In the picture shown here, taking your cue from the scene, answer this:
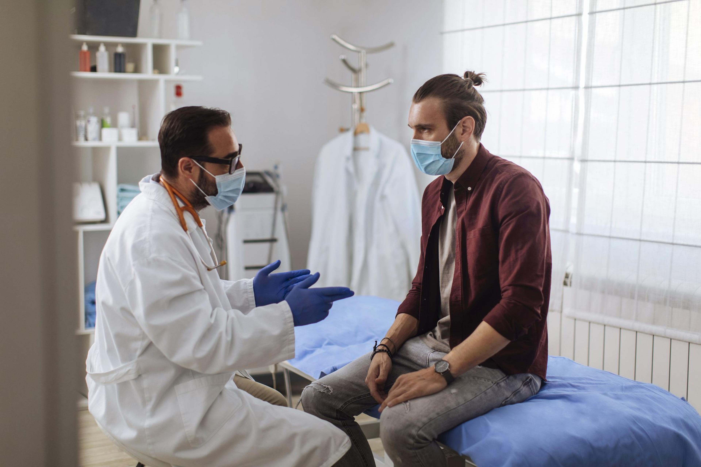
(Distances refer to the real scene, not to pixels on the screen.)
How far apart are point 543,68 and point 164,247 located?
2100 mm

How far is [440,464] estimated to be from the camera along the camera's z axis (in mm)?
1450

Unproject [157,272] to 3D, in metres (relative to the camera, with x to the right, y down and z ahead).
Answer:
(-0.45, 0.09, 1.33)

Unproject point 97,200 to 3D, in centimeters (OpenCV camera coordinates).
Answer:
(-133, -17, 305)

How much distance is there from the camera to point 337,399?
1691mm

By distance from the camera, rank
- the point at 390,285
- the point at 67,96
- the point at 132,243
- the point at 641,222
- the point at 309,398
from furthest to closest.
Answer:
1. the point at 390,285
2. the point at 641,222
3. the point at 309,398
4. the point at 132,243
5. the point at 67,96

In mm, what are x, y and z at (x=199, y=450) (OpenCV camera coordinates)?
(-359, 516, 1375)

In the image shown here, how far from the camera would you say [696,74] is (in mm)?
2176

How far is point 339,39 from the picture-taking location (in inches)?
134

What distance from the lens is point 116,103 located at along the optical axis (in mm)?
3324

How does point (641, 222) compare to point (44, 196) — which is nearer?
point (44, 196)

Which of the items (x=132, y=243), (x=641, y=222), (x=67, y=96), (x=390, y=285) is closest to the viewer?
(x=67, y=96)

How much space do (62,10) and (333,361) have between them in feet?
5.78

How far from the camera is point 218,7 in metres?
3.70

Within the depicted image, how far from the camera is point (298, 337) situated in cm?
227

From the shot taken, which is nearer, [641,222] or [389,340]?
[389,340]

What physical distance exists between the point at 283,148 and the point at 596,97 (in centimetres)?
215

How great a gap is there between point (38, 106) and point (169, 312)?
1012 millimetres

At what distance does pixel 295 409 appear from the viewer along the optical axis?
5.16 feet

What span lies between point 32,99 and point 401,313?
5.13ft

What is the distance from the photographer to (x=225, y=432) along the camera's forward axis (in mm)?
1388

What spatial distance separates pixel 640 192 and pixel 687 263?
0.34m
